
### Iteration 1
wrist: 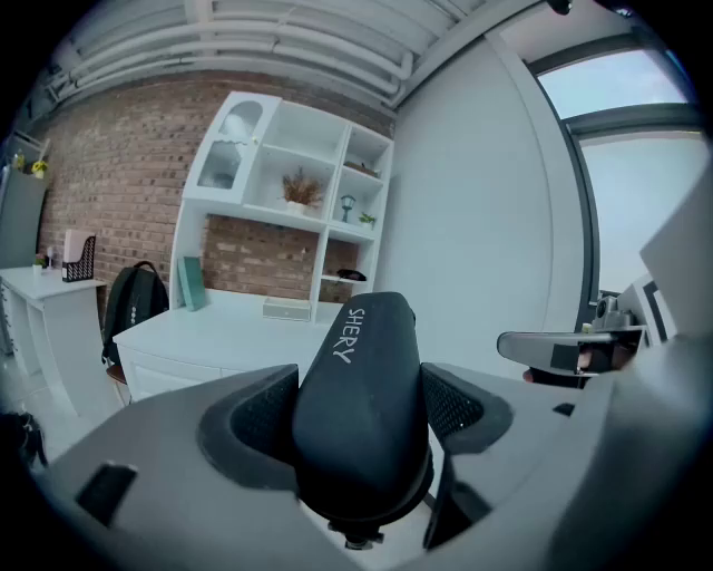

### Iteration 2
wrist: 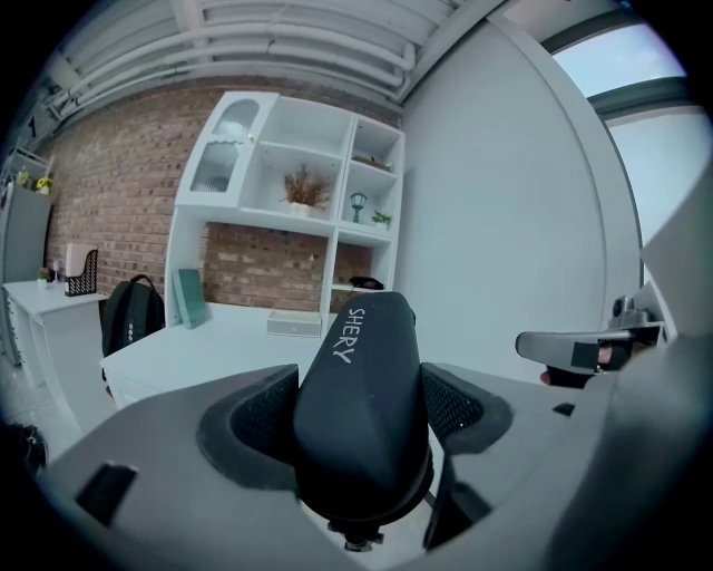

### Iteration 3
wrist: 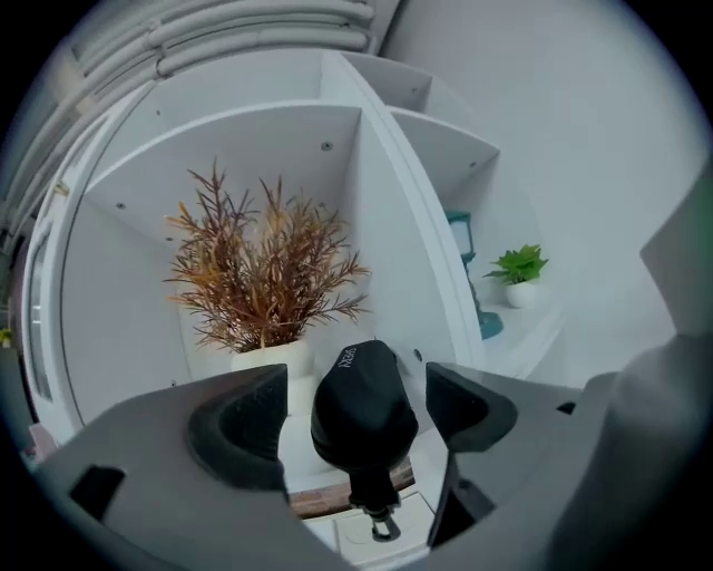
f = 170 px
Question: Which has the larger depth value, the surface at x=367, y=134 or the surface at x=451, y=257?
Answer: The surface at x=367, y=134.

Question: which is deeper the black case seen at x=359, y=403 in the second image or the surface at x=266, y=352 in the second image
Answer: The surface at x=266, y=352 in the second image.

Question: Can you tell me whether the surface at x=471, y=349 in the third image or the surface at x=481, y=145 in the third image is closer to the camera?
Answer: The surface at x=471, y=349 in the third image.

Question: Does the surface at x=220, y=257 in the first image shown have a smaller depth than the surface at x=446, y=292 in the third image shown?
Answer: No.

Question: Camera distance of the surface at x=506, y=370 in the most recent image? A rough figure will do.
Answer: 0.12 m.

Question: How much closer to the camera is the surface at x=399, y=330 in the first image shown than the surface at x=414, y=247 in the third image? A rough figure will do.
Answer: 0.03 m.

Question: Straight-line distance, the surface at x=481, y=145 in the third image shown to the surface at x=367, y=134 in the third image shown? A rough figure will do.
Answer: 0.23 m.

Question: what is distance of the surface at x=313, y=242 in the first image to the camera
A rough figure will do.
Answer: 1.05 m.

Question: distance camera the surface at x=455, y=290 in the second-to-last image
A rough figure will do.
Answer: 0.67 m.

